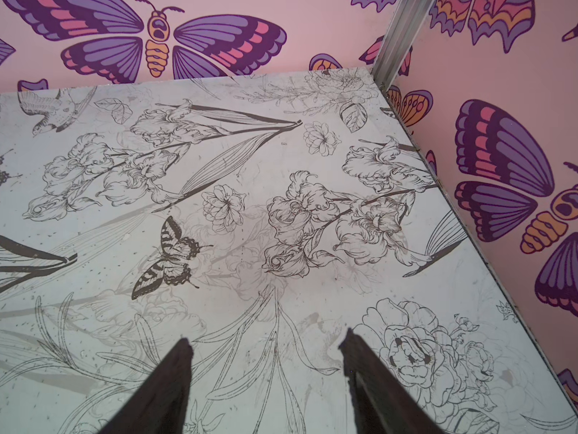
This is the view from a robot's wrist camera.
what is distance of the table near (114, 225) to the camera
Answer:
0.267 metres
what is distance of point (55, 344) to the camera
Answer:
0.210 metres
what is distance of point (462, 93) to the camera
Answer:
0.362 metres
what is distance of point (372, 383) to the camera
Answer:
0.075 metres
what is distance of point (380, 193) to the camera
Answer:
0.340 metres
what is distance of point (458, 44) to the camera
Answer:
0.356 metres
